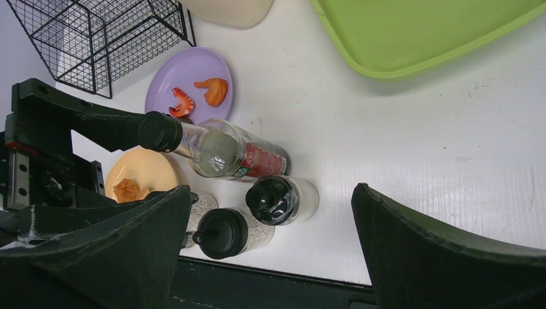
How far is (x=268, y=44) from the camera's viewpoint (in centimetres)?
48.0

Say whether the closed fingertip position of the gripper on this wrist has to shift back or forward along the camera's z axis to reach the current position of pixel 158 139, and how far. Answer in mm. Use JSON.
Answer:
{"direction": "forward", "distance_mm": 63}

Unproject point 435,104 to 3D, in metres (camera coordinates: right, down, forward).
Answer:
(0.215, -0.069, 0.365)

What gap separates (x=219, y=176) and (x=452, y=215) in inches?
11.27

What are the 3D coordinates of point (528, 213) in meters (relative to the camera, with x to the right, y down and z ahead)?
(0.289, 0.064, 0.312)

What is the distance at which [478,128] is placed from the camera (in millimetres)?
342

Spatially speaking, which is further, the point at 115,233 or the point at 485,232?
the point at 485,232

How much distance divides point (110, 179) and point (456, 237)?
0.608 meters

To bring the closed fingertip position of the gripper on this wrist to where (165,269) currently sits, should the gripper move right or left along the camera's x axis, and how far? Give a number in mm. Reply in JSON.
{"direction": "left", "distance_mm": 44}

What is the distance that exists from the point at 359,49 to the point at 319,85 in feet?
0.257

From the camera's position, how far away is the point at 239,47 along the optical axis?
0.503m

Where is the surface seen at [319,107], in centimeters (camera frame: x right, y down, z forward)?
(7.0, -7.5, 42.7)

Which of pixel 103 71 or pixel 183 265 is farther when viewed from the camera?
pixel 103 71

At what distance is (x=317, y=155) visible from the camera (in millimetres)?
418

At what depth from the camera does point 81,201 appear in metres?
0.227

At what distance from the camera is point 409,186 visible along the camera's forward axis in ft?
1.191

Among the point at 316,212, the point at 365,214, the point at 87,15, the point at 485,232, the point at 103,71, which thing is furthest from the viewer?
the point at 87,15

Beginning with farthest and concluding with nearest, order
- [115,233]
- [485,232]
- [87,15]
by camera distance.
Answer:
[87,15], [485,232], [115,233]

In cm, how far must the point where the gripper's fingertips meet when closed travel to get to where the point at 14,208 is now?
17.3

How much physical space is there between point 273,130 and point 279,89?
0.070m

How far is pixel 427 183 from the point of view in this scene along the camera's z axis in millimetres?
355

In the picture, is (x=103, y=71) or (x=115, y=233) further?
(x=103, y=71)

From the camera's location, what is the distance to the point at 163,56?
575 millimetres

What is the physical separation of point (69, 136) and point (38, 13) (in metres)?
0.796

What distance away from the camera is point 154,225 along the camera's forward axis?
0.342ft

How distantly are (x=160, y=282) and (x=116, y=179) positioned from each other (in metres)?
0.521

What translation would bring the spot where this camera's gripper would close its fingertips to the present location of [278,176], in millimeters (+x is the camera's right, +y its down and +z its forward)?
(7, 5, 174)
